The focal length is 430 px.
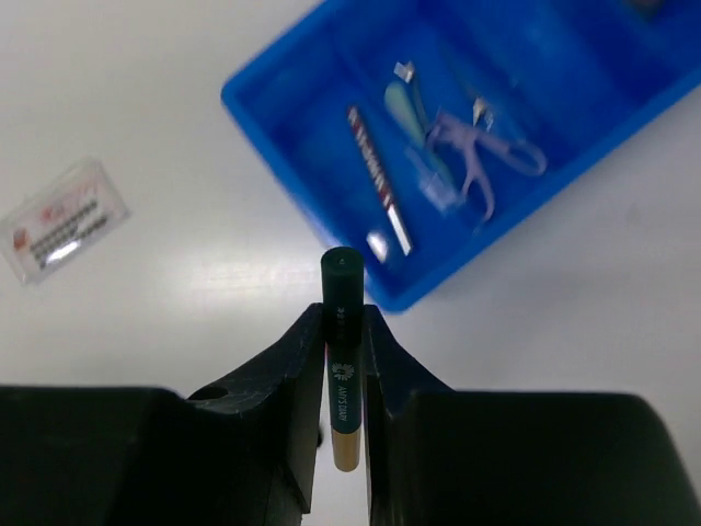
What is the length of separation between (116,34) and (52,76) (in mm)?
74

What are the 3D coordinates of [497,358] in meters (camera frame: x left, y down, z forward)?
(-0.113, 0.082, 0.353)

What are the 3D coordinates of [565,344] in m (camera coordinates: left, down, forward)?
(-0.167, 0.069, 0.348)

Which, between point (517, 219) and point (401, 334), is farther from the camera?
point (401, 334)

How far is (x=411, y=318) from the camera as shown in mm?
361

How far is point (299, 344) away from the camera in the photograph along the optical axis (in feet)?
0.344

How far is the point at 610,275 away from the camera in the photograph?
0.345 m

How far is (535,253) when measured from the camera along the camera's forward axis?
0.351 m

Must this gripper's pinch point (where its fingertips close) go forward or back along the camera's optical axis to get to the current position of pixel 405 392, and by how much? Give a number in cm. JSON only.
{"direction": "back", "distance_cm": 7.3}

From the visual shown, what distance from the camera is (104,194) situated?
391 millimetres

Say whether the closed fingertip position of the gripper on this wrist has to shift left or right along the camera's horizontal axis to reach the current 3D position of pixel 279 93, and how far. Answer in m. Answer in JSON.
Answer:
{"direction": "left", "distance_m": 0.056}

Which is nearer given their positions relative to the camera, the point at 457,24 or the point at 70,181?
the point at 457,24

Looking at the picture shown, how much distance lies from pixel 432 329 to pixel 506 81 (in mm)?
213

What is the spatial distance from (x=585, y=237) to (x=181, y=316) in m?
0.351

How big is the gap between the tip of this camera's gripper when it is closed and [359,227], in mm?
218

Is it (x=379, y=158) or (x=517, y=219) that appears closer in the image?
(x=517, y=219)

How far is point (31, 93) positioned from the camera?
401 millimetres

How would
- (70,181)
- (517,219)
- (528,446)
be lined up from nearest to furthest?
(528,446)
(517,219)
(70,181)

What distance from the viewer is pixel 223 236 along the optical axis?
0.379 metres

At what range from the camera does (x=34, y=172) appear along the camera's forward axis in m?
0.399

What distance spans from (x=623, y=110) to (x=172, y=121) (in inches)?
15.06

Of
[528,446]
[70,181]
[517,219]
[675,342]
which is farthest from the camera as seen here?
[70,181]

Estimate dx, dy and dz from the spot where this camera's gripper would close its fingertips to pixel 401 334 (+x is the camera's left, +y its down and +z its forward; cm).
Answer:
(-4.0, 4.4, 21.3)

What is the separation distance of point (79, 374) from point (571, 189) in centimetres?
46.3

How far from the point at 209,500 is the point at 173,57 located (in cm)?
42.7

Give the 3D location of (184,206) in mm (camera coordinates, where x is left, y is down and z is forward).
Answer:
(157, -48, 383)

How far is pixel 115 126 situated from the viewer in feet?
1.285
